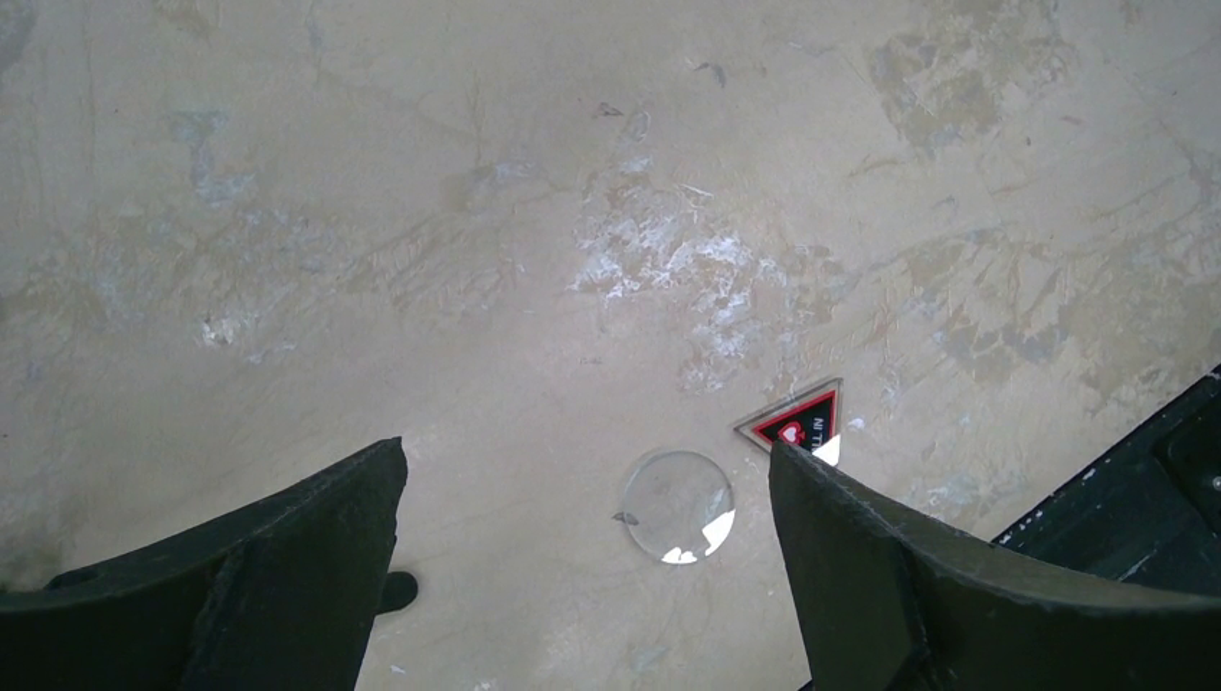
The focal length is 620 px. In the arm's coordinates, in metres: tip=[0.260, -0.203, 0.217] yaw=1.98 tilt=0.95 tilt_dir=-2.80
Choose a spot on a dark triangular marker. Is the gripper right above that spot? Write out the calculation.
Dark triangular marker: pixel (799, 421)
Where the gripper would land: (567, 431)
Error right in the picture ≈ 0.134 m
Error up in the picture ≈ 0.006 m
Picture right, in the arm's axes = (cos(yaw), sin(yaw)) = (cos(1.98), sin(1.98)) = (-0.398, 0.917)
Picture up, in the arm's axes = (-sin(yaw), cos(yaw)) = (-0.917, -0.398)
Move = error right * picture right + error up * picture up = 0.134 * (-0.398, 0.917) + 0.006 * (-0.917, -0.398) = (-0.059, 0.120) m
Goal = tip + move = (0.260, -0.203) + (-0.059, 0.120) = (0.201, -0.083) m
Distance to move = sqrt((-0.059)^2 + 0.120^2) = 0.134 m
Lined up (within 0.02 m)? 0.134 >= 0.02, so no
